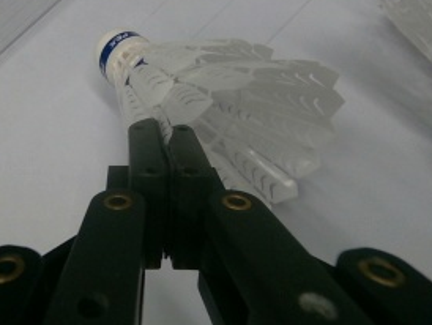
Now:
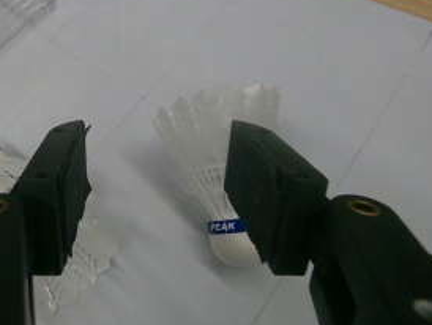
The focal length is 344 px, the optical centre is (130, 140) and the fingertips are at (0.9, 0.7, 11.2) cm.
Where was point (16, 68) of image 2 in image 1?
out of view
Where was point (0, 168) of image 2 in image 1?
[146, 58]
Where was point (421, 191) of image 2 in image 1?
out of view
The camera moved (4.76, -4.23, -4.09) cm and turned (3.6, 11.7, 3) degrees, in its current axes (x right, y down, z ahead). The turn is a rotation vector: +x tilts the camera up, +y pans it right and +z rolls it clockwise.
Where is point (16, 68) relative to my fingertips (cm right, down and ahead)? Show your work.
Same point in image 1: out of view, so can't triangulate
Depth by eye: about 24.9 cm
Right of the camera = (x - centre x) * depth / focal length = (16 - 130) * 24.9 / 344 = -8.3 cm
Down from the camera = (y - centre y) * depth / focal length = (68 - 140) * 24.9 / 344 = -5.2 cm
Offset = (right, down, depth) - fingertips = (-8.3, -5.2, 24.9) - (0.9, 0.7, 11.2) = (-9.2, -5.9, 13.7) cm
Between the fingers? no
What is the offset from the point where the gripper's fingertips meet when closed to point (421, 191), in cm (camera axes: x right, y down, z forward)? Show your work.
Same point in image 1: out of view, so can't triangulate
Depth by eye: about 17.3 cm
Right of the camera: about 14.8 cm
Down from the camera: about 2.6 cm
Offset = (right, down, depth) - fingertips = (14.8, 2.6, 17.3) - (0.9, 0.7, 11.2) = (13.9, 1.9, 6.1) cm
Between the fingers? no
